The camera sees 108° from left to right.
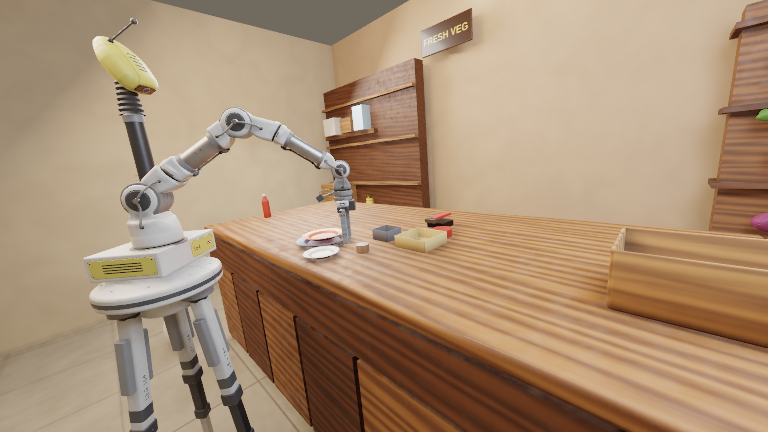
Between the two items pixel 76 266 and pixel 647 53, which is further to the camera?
pixel 76 266

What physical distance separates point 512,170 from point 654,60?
1.121 meters

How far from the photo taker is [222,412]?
1.504 m

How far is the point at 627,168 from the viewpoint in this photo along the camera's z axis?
2028 millimetres

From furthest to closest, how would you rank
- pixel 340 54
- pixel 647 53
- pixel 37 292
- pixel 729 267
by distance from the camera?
pixel 340 54 > pixel 37 292 > pixel 647 53 > pixel 729 267

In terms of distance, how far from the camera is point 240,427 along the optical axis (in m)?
1.026

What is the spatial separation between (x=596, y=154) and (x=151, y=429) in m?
2.892

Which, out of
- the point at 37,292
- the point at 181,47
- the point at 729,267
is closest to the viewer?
the point at 729,267

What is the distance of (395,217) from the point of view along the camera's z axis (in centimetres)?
177.6

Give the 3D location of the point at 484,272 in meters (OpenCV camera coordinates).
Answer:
(0.312, 0.176, 0.877)

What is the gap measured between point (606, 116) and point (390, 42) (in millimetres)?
2338

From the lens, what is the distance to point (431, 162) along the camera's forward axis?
319.5 centimetres

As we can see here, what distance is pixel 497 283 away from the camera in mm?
799

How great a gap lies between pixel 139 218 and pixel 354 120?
9.439 ft

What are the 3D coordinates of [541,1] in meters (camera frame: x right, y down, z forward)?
(1.219, -1.660, 2.184)

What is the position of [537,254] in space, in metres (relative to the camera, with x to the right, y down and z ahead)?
(0.535, 0.134, 0.985)

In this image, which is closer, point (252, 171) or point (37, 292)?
point (37, 292)

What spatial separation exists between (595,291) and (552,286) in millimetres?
93

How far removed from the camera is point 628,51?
1.904m

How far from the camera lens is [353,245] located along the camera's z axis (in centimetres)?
126.8

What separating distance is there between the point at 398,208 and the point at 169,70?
2.669 m

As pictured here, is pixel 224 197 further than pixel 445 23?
Yes

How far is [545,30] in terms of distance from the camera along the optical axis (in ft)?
7.230
